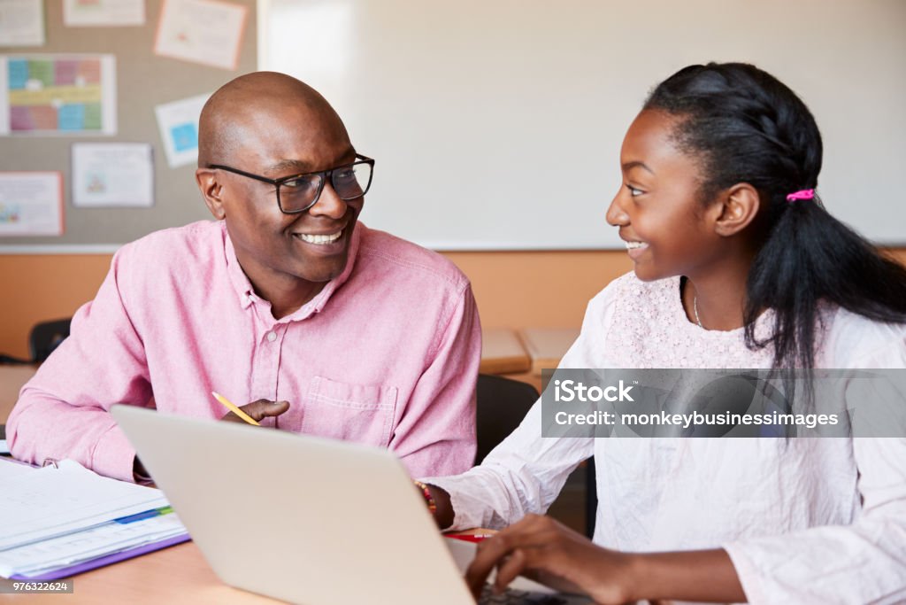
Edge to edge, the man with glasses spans 0.49 metres.
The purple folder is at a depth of 1.72 metres.
